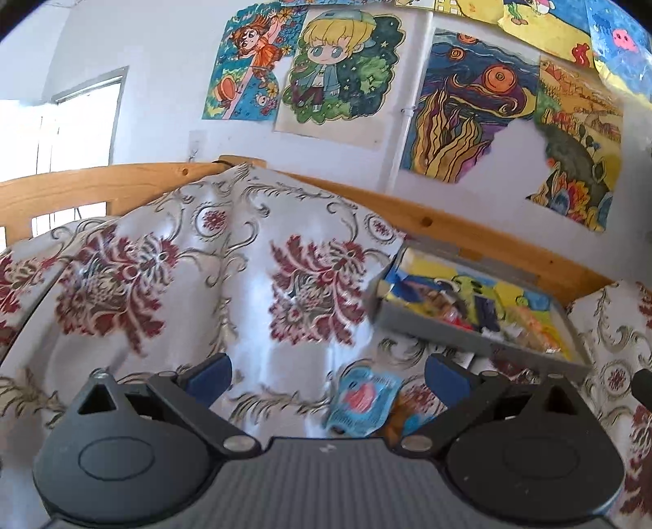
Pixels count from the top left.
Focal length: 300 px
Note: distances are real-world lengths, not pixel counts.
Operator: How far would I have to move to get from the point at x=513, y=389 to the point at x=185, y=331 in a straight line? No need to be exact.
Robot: 30 cm
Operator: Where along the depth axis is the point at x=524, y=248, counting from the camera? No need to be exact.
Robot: 51 cm
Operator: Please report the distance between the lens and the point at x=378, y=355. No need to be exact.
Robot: 38 cm
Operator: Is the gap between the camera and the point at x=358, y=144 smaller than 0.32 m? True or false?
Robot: false
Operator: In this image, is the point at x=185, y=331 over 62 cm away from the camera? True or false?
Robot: false
